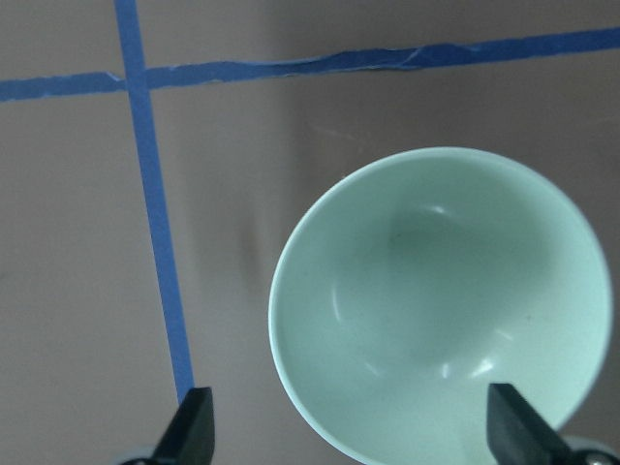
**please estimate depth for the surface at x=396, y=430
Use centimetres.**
20.0 centimetres

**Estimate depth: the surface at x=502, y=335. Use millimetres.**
216 millimetres

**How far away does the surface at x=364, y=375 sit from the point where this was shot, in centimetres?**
21.6 centimetres

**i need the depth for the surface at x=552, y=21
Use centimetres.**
20.7 centimetres

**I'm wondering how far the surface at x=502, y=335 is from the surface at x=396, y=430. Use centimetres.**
6.8 centimetres

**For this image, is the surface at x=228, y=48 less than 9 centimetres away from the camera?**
no

